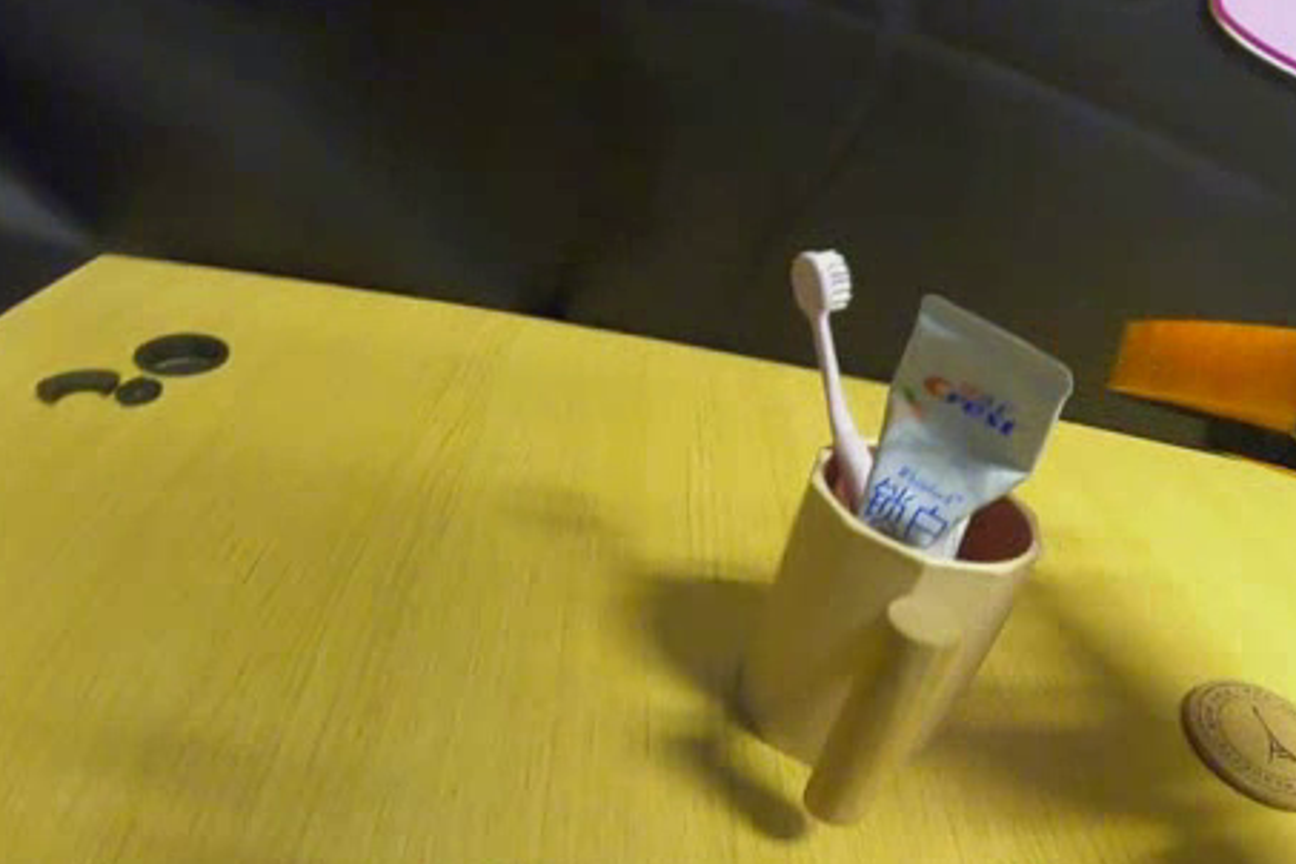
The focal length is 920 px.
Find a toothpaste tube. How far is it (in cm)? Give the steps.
Position in the image: (979, 393)
Endpoints: (890, 403), (1026, 471)
Span in the image = √((1026 − 890)² + (471 − 403)²) = 152 px
Real span ≈ 4.5 cm
Distance from the camera = focal length × real span / span in the image = 920 × 4.5 / 152 = 27.2 cm
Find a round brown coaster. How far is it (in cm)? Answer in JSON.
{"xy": [1260, 745], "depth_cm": 36.6}
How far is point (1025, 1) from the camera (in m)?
0.407
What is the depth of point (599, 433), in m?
0.449
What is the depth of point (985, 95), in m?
0.448
